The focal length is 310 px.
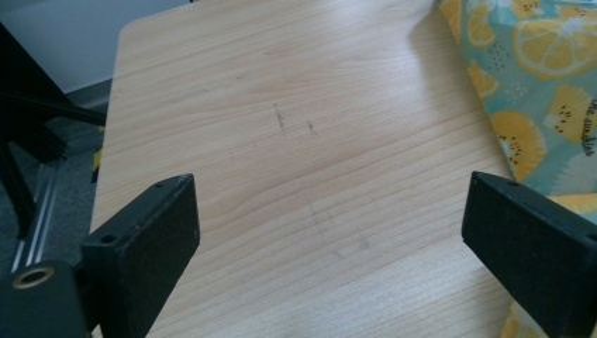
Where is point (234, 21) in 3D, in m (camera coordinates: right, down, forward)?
(-0.076, -0.175, 0.361)

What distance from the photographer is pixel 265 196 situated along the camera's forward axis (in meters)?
0.201

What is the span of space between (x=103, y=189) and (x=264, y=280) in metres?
0.151

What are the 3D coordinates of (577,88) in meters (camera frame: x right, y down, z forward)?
(0.141, -0.041, 0.154)

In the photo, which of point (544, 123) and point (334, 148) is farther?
point (334, 148)

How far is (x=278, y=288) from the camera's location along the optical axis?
0.164 m

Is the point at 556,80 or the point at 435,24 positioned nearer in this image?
the point at 556,80

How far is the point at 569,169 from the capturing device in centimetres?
15.5

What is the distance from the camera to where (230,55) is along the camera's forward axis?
316 millimetres

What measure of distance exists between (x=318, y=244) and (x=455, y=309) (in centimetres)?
7.4

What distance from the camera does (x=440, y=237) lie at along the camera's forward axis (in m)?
0.166

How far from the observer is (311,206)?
191 millimetres

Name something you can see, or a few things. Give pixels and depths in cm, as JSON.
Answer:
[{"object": "bag", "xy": [542, 85], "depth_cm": 16.8}]

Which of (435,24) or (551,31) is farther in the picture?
(435,24)

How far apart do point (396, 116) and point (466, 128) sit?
4.8 centimetres

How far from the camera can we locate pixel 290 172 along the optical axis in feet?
0.688

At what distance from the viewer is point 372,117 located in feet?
0.752

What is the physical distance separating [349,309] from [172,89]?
253 millimetres
